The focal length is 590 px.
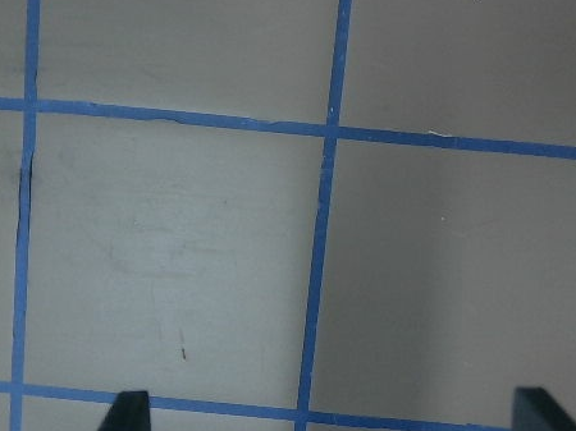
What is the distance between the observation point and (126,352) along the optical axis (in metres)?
0.498

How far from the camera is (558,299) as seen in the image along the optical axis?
1.602 feet

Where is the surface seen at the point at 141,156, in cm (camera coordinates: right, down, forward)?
(-11.8, -4.7, 47.2)

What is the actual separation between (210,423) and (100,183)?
22.1 cm

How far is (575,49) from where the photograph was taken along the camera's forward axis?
45.7 centimetres

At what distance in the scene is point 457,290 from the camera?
19.20 inches

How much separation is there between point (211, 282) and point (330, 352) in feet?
0.376

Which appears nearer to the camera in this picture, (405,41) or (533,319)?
(405,41)

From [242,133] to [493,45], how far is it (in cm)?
20.8

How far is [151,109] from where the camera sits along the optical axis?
0.466 m

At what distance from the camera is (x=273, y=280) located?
1.600 ft

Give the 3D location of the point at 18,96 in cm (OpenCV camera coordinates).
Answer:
(-21.5, -9.5, 46.5)

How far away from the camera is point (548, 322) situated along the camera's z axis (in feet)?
1.611

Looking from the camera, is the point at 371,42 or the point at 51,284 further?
the point at 51,284

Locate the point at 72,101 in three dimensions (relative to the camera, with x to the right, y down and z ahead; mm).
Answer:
(-172, -91, 466)

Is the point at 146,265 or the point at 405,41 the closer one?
the point at 405,41

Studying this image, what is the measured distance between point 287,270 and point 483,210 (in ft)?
0.541

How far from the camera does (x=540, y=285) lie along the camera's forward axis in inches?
19.15

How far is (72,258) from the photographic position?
486 millimetres

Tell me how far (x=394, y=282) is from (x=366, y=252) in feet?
0.111

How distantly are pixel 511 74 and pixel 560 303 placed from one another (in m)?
0.190
